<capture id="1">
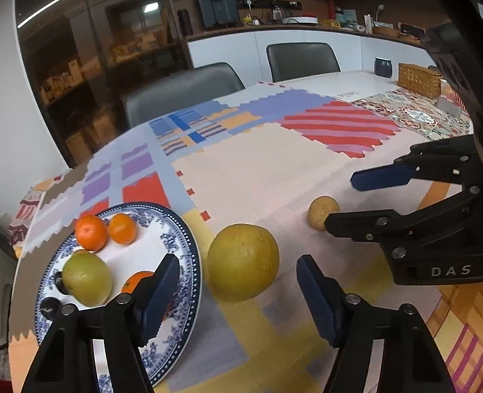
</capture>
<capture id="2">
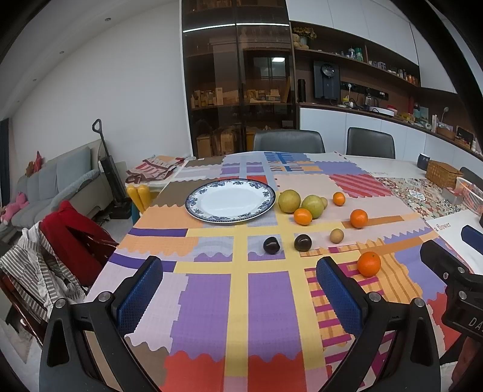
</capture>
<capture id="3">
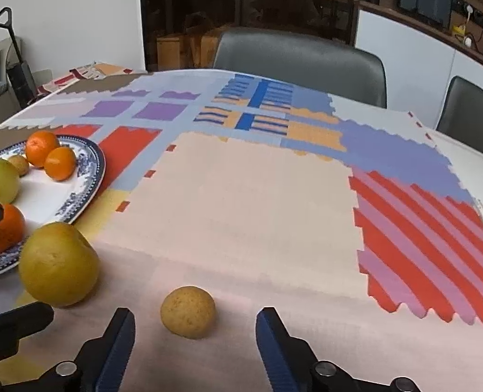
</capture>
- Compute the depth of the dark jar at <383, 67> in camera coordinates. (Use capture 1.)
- 62.7 cm.
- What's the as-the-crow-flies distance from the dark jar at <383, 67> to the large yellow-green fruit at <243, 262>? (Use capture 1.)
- 100.1 cm.
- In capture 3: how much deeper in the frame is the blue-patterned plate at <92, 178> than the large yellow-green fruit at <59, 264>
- 10.1 cm.
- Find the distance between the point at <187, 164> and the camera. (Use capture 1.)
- 29.3 cm.
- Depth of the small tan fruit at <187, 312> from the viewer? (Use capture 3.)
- 12.7 cm.
